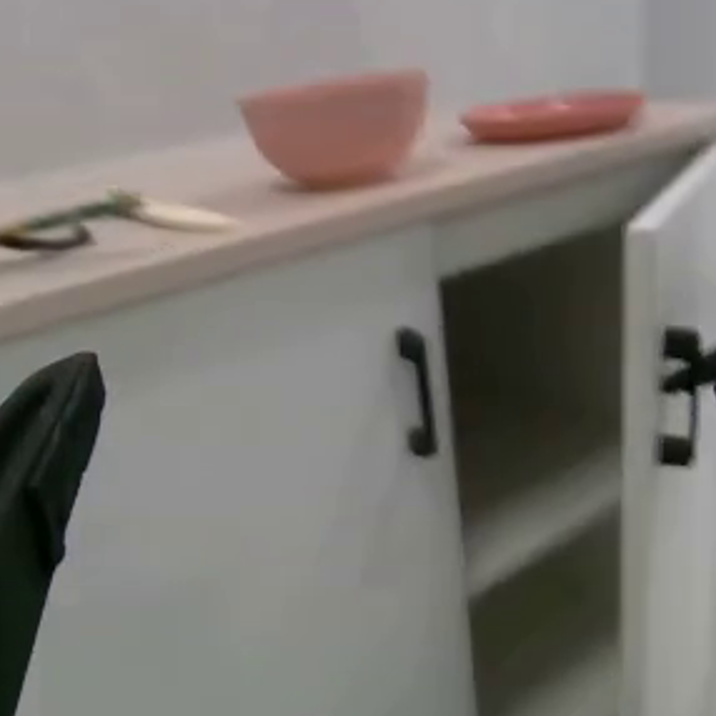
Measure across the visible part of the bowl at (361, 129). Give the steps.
Physical span ≈ 12.7 cm
Opposite edges: (256, 146), (424, 119)
Span in the image = √((424 − 256)² + (146 − 119)²) = 170 px
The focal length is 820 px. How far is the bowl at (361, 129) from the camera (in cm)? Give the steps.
Distance = focal length × physical span ÷ span in the image = 820 × 12.7 ÷ 170 = 61.3 cm
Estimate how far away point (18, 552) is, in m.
0.102
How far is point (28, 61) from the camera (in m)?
0.953
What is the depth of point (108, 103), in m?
1.017
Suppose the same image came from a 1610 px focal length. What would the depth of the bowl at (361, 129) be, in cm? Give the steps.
Distance = focal length × physical span ÷ span in the image = 1610 × 12.7 ÷ 170 = 120.3 cm
